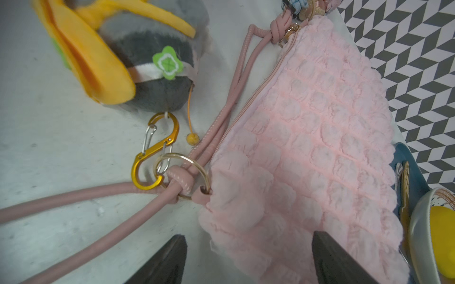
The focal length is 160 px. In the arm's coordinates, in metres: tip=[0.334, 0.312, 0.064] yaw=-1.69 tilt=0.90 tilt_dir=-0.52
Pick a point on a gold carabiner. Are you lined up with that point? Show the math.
Gold carabiner: pixel (154, 150)
Where the gripper would land, going straight down: (215, 228)
Gap right in the picture ≈ -0.055 m
Gap up in the picture ≈ 0.051 m
Picture right, in the arm's axes = (cos(yaw), sin(yaw)) = (cos(-1.69), sin(-1.69)) = (-0.119, -0.993)
Picture up, in the arm's axes = (-sin(yaw), cos(yaw)) = (0.993, -0.119)
Move = gap right * picture right + gap up * picture up = -0.055 * (-0.119, -0.993) + 0.051 * (0.993, -0.119) = (0.057, 0.049) m
Target = tip + move = (0.334, 0.312) + (0.057, 0.049) = (0.391, 0.361) m
Distance to move = sqrt(0.057^2 + 0.049^2) = 0.075 m
Lined up (within 0.02 m)? 0.075 >= 0.02, so no
